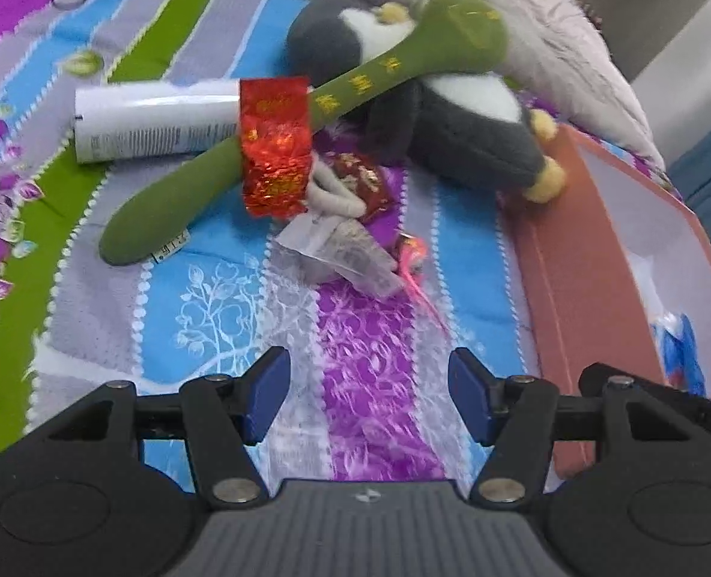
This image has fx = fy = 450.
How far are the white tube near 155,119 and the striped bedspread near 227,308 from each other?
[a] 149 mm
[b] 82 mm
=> [a]
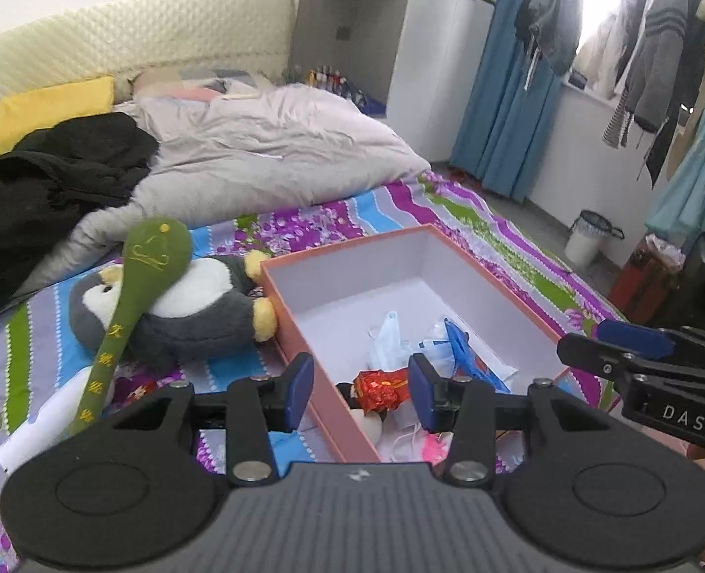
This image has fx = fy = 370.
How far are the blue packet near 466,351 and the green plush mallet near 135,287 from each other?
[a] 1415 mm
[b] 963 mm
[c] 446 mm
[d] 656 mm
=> [c]
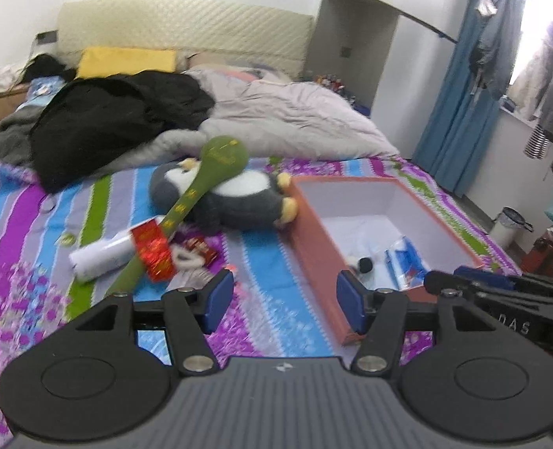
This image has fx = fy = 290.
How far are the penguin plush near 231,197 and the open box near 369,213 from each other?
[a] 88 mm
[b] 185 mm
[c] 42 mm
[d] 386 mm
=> [d]
